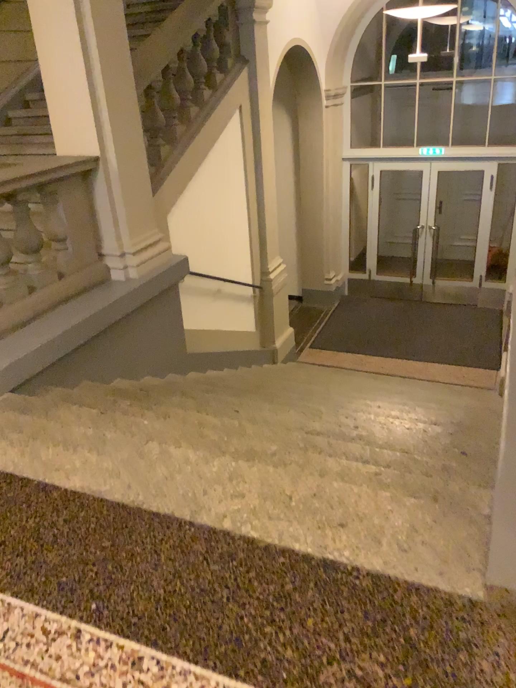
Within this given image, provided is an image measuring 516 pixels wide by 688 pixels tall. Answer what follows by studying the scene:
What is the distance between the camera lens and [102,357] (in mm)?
4000

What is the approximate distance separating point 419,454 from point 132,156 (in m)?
2.95

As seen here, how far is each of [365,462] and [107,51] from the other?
3145mm

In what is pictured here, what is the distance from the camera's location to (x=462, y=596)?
5.29 ft

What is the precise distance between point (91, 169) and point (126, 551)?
2856 millimetres

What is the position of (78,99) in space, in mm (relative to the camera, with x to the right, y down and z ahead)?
(-1208, -1601, 3871)

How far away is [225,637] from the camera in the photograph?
1.54 meters

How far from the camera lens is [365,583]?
5.48ft

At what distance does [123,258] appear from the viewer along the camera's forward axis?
14.2 feet

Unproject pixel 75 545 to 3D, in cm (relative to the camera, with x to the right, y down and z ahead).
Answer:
(-59, 68, 188)

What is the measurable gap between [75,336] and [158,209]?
1.40 m

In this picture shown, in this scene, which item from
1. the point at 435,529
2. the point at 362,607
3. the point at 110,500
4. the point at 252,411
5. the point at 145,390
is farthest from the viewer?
the point at 145,390

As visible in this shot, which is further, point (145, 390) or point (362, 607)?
point (145, 390)

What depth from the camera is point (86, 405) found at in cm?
283

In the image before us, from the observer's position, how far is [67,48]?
3.76 meters

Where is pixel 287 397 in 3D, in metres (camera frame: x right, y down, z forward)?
(0.21, 0.43, 4.01)

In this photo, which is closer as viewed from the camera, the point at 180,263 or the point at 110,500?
the point at 110,500

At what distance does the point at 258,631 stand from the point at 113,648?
39 cm

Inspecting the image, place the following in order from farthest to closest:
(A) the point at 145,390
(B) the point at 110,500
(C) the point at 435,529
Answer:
(A) the point at 145,390
(B) the point at 110,500
(C) the point at 435,529

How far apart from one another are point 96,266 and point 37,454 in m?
2.12

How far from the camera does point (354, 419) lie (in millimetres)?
3469

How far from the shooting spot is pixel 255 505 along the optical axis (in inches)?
78.5
